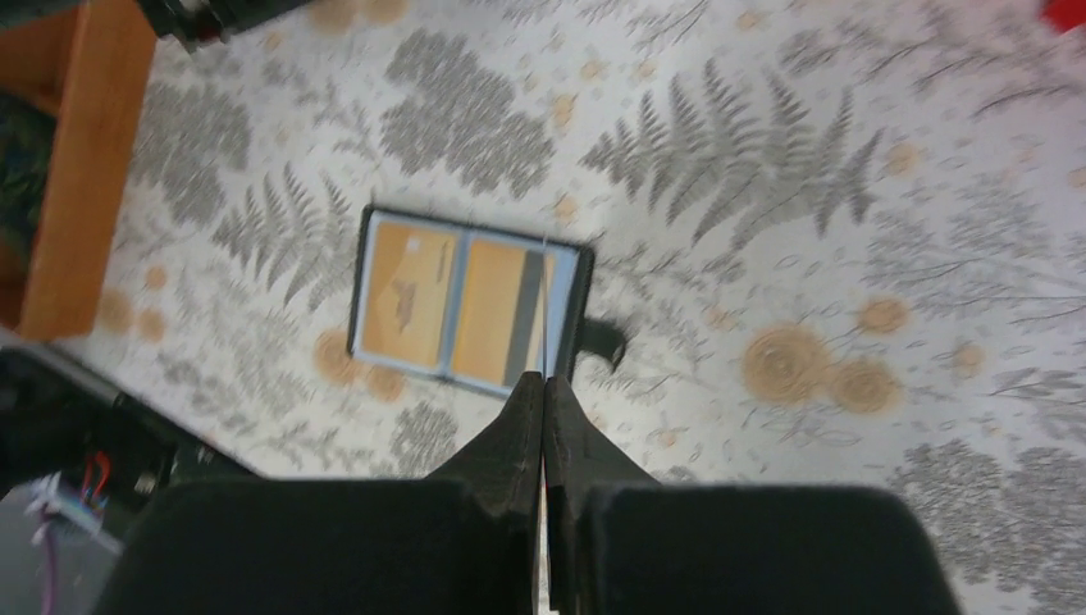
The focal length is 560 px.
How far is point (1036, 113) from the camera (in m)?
0.264
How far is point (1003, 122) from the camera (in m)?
0.268
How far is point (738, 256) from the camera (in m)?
0.308
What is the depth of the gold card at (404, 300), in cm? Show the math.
Physical span ≈ 8.5 cm
Edge pixels: (396, 357), (416, 225)
Span in the image = √((416 - 396)² + (357 - 225)²) = 134 px
Depth = focal length × physical span / span in the image = 560 × 8.5 / 134 = 35.5 cm
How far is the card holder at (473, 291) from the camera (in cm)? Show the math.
Physical span ≈ 17.3 cm
Edge pixels: (358, 285), (623, 336)
Span in the image = √((623 - 358)² + (336 - 285)²) = 270 px
Depth = focal length × physical span / span in the image = 560 × 17.3 / 270 = 35.9 cm
